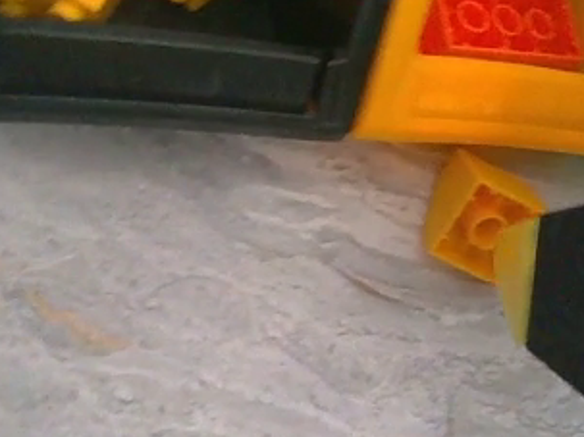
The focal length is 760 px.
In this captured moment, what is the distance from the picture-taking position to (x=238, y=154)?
25.2 cm

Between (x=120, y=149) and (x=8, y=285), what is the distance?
0.055 metres

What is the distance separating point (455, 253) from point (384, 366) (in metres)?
0.047

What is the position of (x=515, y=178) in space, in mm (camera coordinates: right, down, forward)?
(80, -15, 273)

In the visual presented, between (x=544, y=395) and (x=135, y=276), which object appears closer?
(x=135, y=276)

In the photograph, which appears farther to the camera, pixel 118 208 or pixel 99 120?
pixel 118 208

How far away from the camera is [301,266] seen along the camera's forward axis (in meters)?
0.249

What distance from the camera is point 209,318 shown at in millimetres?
231

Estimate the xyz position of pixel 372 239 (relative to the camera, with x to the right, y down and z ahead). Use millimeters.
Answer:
(28, 7, 263)

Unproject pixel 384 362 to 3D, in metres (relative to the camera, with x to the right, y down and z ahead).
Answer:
(0.030, 0.047, 0.250)

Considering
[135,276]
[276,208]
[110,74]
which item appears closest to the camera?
[110,74]

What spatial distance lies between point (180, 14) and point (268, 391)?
12.9 centimetres

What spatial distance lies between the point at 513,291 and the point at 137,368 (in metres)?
0.108

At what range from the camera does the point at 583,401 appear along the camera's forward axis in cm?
27.7

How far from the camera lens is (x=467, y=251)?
0.264 metres

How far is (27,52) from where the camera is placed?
187 millimetres

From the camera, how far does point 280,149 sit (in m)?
0.259

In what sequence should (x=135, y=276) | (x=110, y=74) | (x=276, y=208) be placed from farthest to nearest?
(x=276, y=208), (x=135, y=276), (x=110, y=74)

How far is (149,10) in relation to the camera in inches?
9.91

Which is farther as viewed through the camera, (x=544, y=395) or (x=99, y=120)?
(x=544, y=395)

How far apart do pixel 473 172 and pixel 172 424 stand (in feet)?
0.417

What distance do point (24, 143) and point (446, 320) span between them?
0.497 feet

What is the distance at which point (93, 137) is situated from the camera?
0.234 metres
